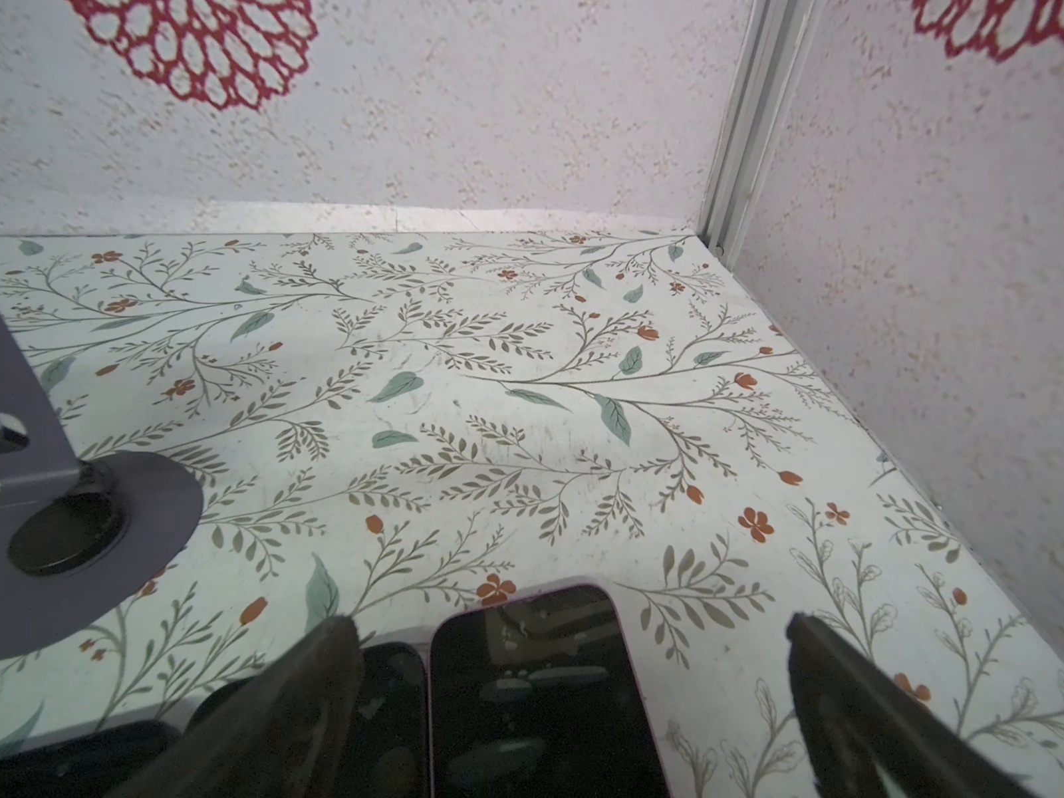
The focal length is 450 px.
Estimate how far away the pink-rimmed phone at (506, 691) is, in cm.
15.5
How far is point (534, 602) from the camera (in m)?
0.176
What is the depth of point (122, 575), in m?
0.176
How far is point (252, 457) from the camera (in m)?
0.221
